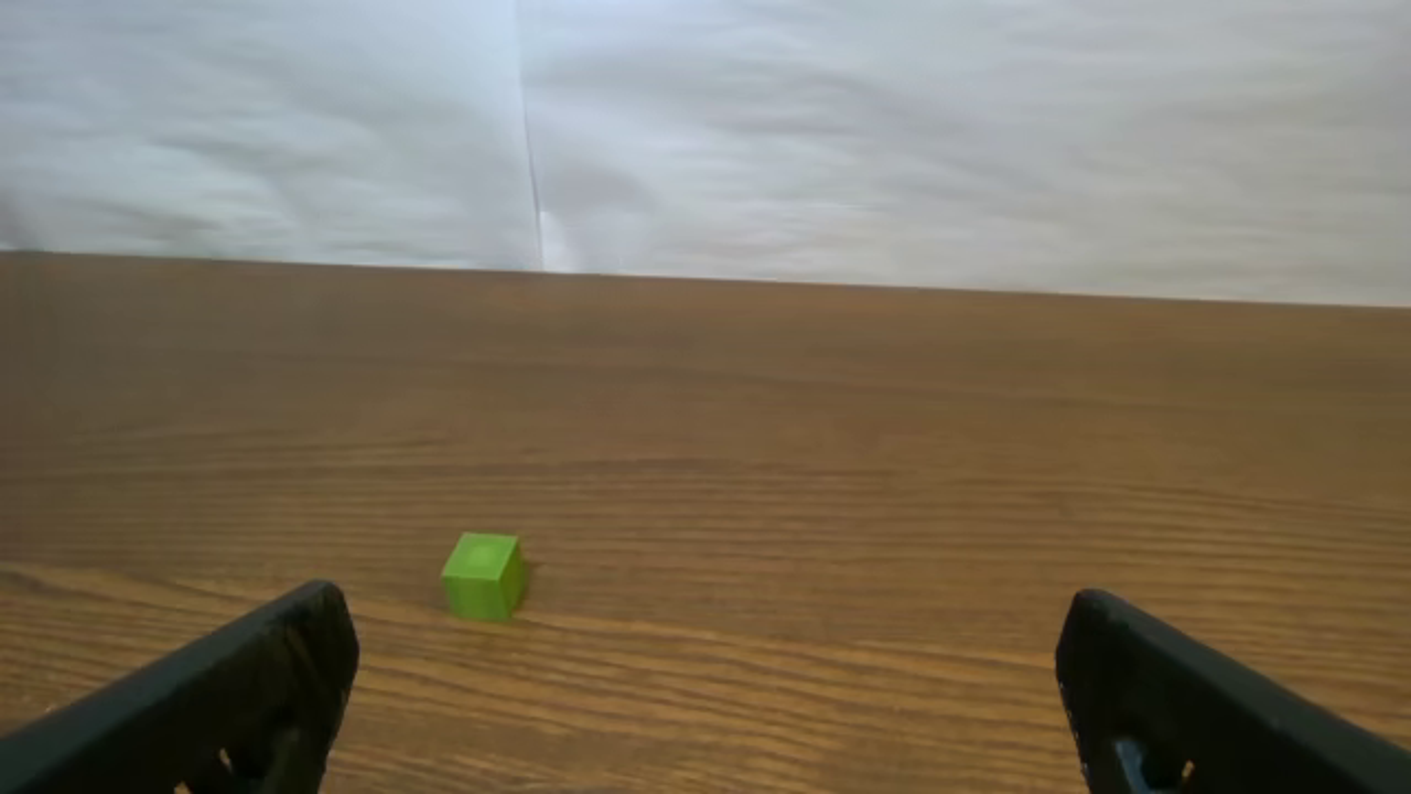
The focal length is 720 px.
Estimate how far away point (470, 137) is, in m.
0.607
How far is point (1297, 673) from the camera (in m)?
0.292
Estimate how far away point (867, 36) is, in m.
0.530
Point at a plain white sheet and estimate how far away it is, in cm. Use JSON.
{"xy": [232, 129], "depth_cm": 63.1}
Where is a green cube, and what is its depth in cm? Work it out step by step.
Pixel: (481, 574)
Endpoints: (483, 534), (483, 618)
Apparent span = 618 − 534 = 84 px
True span ≈ 3.6 cm
Distance from the camera = focal length × true span / apparent span = 720 × 3.6 / 84 = 30.9 cm
